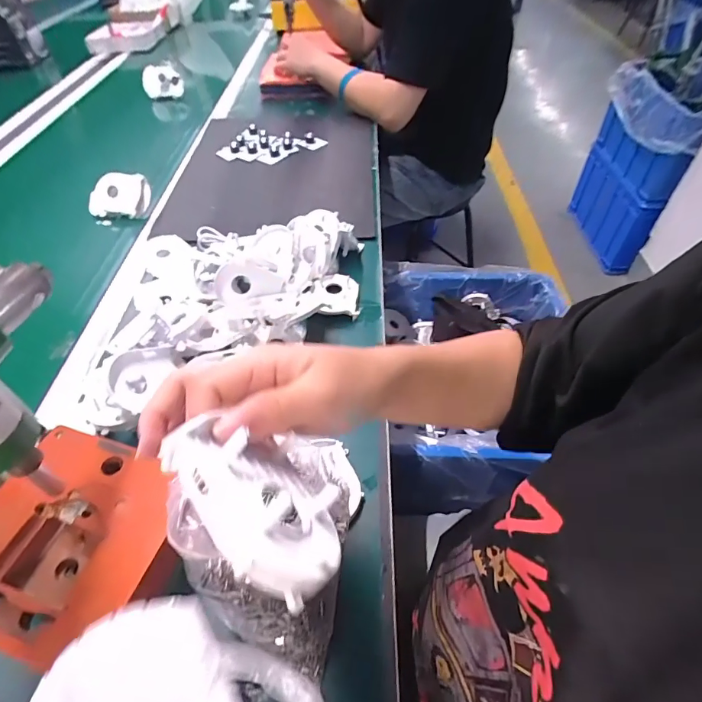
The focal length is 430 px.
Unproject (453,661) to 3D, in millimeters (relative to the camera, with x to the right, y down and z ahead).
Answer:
(75, 230, 309)

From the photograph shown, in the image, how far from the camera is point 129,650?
0.171 m

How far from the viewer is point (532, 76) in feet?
7.432

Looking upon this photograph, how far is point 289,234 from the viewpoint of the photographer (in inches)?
22.15

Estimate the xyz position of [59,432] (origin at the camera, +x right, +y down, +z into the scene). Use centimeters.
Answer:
(-25.8, 7.2, 36.1)

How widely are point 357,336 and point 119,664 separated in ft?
1.390

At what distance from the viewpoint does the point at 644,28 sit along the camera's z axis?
2.162 m

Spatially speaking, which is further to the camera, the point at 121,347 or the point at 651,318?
the point at 121,347

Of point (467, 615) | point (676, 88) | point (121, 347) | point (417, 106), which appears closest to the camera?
point (467, 615)

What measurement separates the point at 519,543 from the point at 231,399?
0.171 metres

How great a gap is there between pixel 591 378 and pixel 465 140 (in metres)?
0.924

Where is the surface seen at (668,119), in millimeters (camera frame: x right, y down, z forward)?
(851, -619, 1229)

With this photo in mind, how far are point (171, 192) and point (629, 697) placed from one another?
964mm

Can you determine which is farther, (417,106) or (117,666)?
(417,106)

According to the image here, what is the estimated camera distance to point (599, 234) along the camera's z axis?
1.558 meters

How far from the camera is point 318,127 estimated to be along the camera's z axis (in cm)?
87.9

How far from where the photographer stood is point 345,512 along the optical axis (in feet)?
0.993

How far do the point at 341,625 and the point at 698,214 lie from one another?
1.535 metres

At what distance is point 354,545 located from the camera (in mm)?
369

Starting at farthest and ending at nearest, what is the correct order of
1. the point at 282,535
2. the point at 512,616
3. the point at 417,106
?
the point at 417,106 > the point at 512,616 > the point at 282,535

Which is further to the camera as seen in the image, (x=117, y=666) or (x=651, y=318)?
(x=651, y=318)

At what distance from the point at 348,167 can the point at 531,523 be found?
0.794 m

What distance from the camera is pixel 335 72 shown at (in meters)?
0.974
